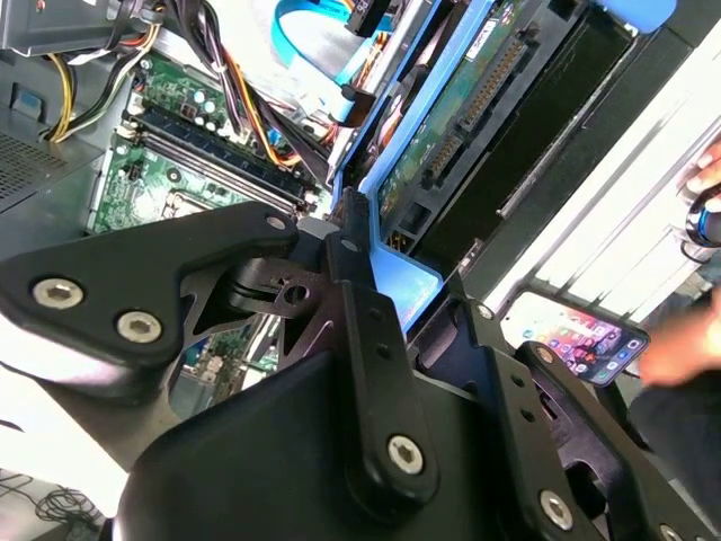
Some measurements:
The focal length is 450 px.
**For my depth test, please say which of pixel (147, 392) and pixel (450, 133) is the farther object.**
Between pixel (147, 392) and pixel (450, 133), the one lying at greater depth is pixel (450, 133).

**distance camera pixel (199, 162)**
From the lens, pixel (199, 162) is about 353 millimetres away.

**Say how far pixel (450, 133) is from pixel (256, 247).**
Pixel (450, 133) and pixel (256, 247) sit about 63 millimetres from each other.

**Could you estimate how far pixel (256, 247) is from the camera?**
The range from the camera to pixel (256, 247) is 100 millimetres.

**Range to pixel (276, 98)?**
By my estimate, pixel (276, 98) is 343 millimetres from the camera.

